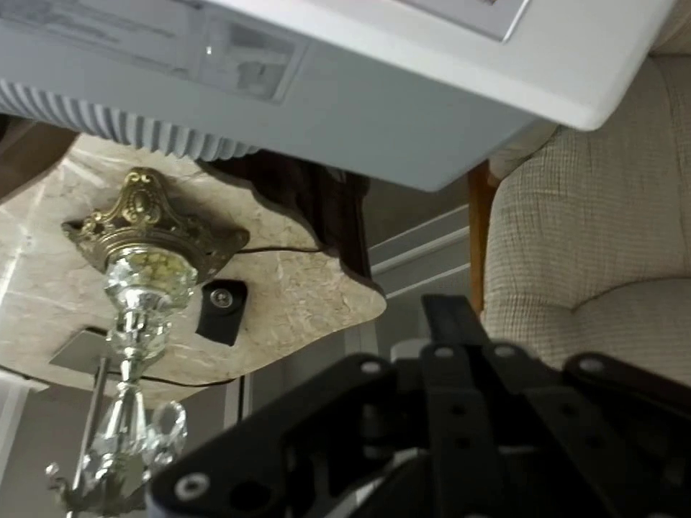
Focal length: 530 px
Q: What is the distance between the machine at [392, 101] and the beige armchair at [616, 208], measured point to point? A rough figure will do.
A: 46 centimeters
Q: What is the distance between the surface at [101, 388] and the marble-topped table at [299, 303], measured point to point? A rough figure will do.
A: 39 centimeters
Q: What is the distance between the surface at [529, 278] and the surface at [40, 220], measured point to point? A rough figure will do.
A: 62 centimeters
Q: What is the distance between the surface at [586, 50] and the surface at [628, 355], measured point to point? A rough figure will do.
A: 42 centimeters
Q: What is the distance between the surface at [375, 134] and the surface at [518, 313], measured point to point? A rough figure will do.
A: 36 centimeters
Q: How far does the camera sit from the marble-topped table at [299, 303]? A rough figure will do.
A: 89 centimeters
